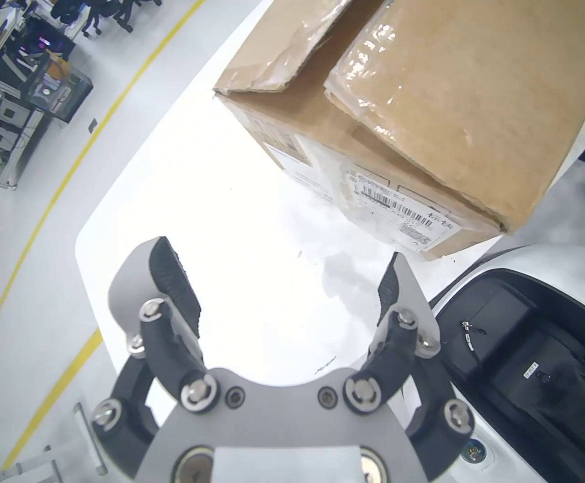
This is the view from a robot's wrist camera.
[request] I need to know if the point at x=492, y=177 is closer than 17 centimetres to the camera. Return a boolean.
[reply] true
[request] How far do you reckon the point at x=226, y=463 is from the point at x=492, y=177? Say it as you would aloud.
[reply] fourteen centimetres
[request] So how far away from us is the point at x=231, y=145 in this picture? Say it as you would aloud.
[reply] thirty-nine centimetres
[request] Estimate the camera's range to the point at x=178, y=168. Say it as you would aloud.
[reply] forty-three centimetres
